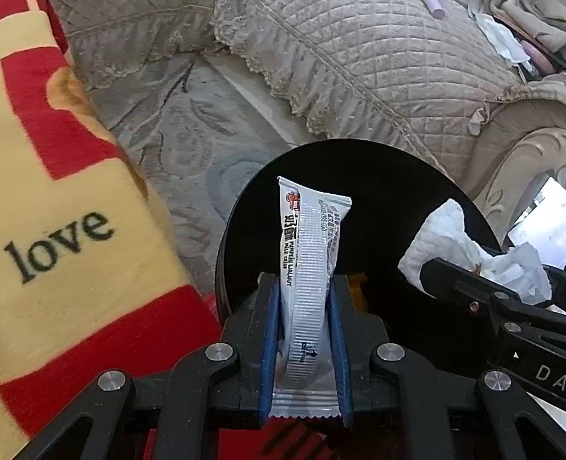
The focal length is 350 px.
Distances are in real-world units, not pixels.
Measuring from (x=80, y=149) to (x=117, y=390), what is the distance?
15.7 centimetres

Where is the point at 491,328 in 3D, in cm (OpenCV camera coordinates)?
(8.1, 4.0, 11.7)

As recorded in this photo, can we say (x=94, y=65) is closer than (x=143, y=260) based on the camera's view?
No

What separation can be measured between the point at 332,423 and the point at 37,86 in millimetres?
281

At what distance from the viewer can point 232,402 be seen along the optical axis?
7.0 cm

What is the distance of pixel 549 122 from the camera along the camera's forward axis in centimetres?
41.8

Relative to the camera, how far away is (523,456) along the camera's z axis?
0.146 feet

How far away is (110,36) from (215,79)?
0.345 metres

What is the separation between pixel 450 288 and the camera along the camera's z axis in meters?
0.154

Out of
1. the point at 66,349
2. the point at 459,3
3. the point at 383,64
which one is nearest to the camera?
the point at 66,349

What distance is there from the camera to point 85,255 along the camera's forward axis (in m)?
0.146

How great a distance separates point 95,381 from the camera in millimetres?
68

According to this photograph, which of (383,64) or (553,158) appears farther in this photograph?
(383,64)

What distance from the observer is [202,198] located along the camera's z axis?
2.509 ft

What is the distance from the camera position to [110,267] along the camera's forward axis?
0.148 metres

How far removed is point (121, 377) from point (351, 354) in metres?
0.056

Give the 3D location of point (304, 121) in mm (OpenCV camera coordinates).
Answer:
(55, -282, 881)

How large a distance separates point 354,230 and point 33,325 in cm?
25.6

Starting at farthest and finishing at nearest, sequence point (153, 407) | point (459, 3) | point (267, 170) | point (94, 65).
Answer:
point (94, 65) → point (459, 3) → point (267, 170) → point (153, 407)

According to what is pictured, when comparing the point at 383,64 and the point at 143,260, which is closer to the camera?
the point at 143,260

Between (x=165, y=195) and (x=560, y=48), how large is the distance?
3.204 feet

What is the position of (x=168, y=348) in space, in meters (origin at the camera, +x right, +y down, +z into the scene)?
(-0.049, 0.051, 0.139)

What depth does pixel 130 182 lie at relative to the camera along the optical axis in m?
0.180
